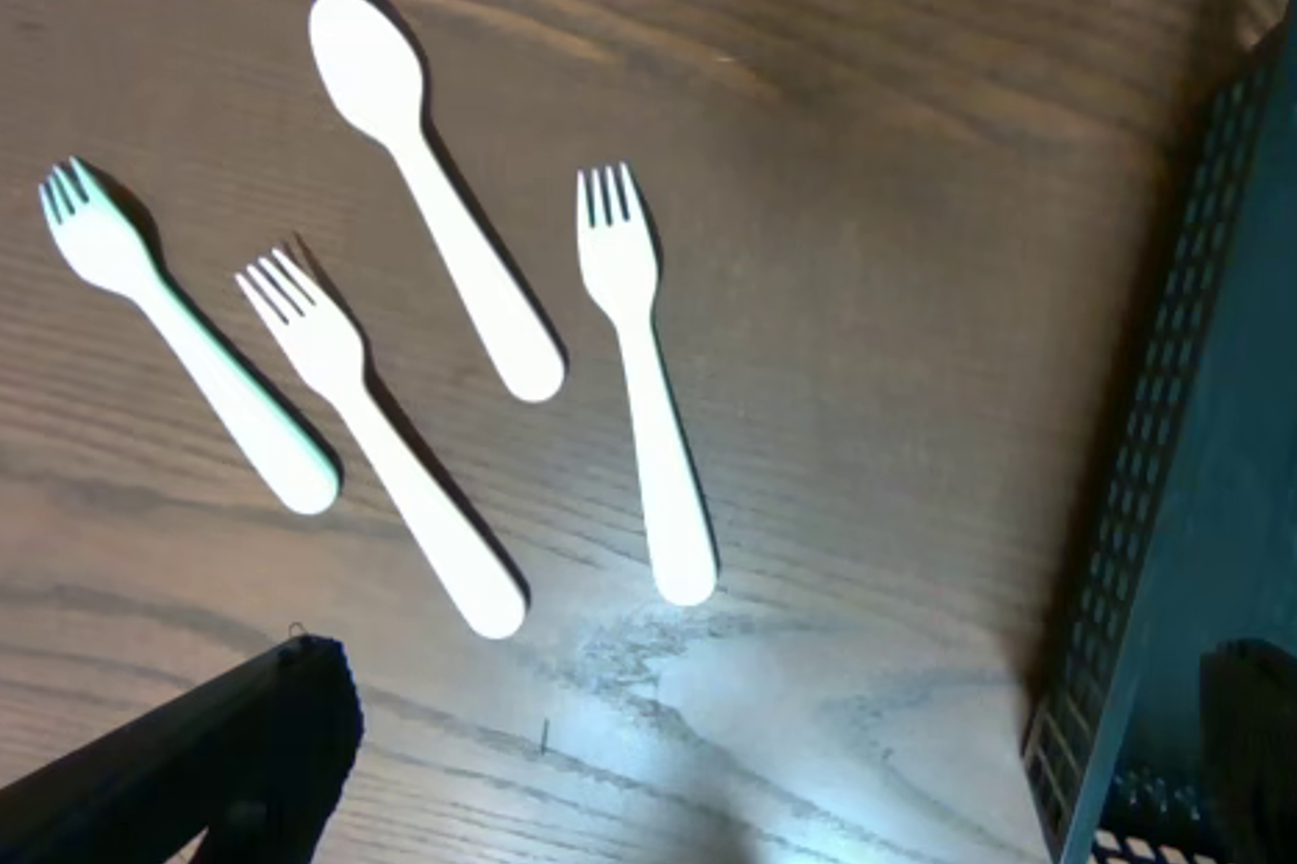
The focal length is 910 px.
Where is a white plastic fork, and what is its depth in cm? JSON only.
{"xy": [315, 329], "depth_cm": 32.7}
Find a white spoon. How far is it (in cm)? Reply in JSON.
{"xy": [370, 65], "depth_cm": 32.0}
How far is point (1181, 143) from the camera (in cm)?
32.2
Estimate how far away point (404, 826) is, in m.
0.335
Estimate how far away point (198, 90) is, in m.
0.328
